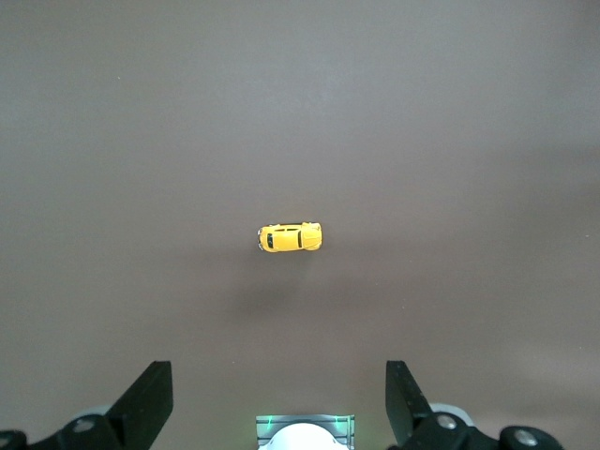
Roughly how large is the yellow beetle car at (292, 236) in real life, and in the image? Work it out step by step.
Physical span ≈ 10.7 cm
Edge pixels: (257, 238), (320, 235)
Span in the image = √((320 − 257)² + (238 − 235)²) = 63 px
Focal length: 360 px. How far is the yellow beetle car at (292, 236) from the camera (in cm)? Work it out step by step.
Depth = focal length × physical span / span in the image = 360 × 10.7 / 63 = 61.1 cm
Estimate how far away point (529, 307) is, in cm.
66.8
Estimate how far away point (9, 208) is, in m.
0.627
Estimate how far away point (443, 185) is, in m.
0.620
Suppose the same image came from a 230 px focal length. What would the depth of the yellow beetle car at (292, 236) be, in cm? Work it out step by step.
Depth = focal length × physical span / span in the image = 230 × 10.7 / 63 = 39.1 cm
